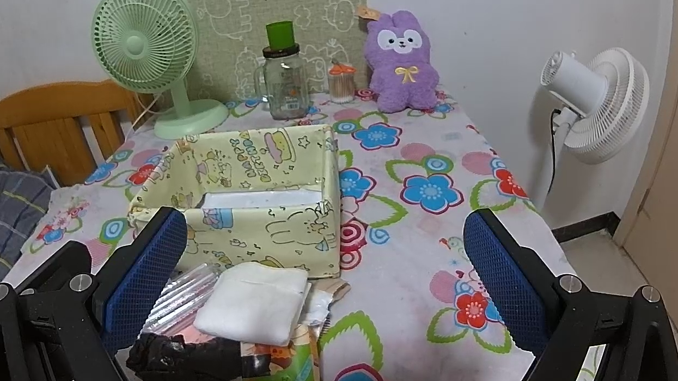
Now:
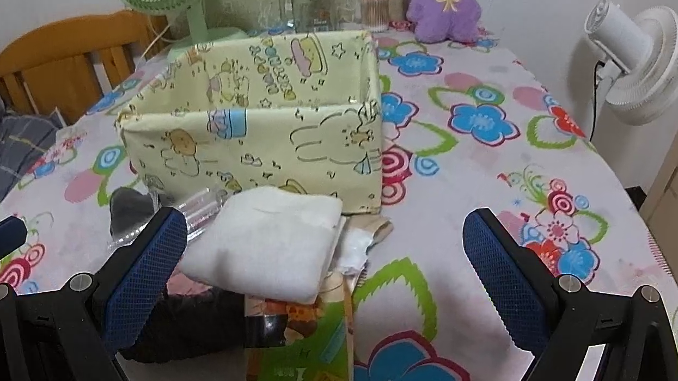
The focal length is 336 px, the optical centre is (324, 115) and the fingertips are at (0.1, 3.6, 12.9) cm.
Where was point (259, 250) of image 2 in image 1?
[248, 312]
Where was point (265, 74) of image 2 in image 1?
[244, 161]
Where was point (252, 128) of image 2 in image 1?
[238, 222]
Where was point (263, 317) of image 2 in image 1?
[254, 356]
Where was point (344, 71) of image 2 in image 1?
[310, 158]
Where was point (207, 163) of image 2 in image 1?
[204, 244]
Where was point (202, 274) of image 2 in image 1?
[208, 328]
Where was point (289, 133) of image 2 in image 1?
[265, 225]
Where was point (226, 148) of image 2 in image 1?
[218, 234]
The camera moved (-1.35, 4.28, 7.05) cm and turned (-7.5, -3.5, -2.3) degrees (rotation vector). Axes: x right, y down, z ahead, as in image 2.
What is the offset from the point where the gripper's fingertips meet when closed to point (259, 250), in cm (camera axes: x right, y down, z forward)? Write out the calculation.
Same point in image 1: (248, 312)
Lens distortion: too large to triangulate
Depth by eye: about 15.6 cm
Right of the camera: about -3.2 cm
Down from the camera: about 6.7 cm
From the fingertips = (right, down, depth) - fingertips = (-3.2, 6.7, 15.6) - (0.1, 3.6, 12.9) = (-3.3, 3.1, 2.7) cm
Would the fingertips close on that exact spot? no
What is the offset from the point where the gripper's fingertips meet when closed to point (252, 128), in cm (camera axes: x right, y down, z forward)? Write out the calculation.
Same point in image 1: (238, 222)
Lens distortion: too large to triangulate
Depth by eye: about 20.9 cm
Right of the camera = (x - centre x) * depth / focal length = (252 - 324) * 20.9 / 336 = -4.5 cm
Down from the camera = (y - centre y) * depth / focal length = (128 - 115) * 20.9 / 336 = 0.8 cm
From the fingertips = (right, down, depth) - fingertips = (-4.5, 0.8, 20.9) - (0.1, 3.6, 12.9) = (-4.6, -2.8, 8.0) cm
Would the fingertips close on that exact spot? no
